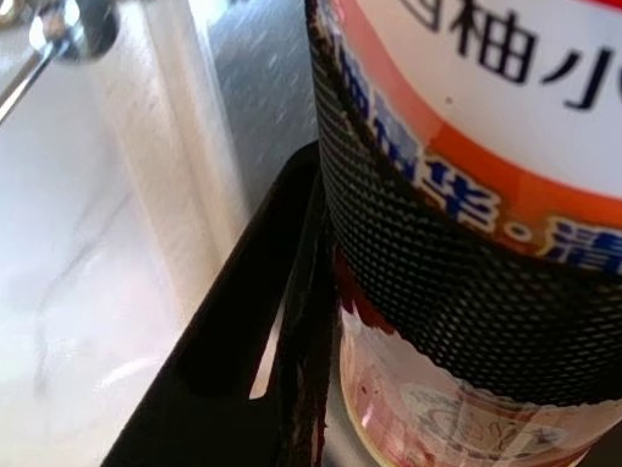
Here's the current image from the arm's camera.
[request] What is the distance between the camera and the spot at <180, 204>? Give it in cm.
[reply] The camera is separated from the spot at <180, 204> by 68.7 cm.
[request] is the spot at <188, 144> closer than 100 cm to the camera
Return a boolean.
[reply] true
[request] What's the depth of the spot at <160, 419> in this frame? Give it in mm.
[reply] The estimated depth of the spot at <160, 419> from the camera is 88 mm.
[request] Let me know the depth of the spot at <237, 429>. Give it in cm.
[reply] In camera coordinates, the spot at <237, 429> has a depth of 8.7 cm.
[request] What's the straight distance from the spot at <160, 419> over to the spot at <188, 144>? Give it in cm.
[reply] The distance of the spot at <160, 419> from the spot at <188, 144> is about 51.4 cm.
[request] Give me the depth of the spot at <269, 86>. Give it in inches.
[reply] The range from the camera to the spot at <269, 86> is 22.8 in.
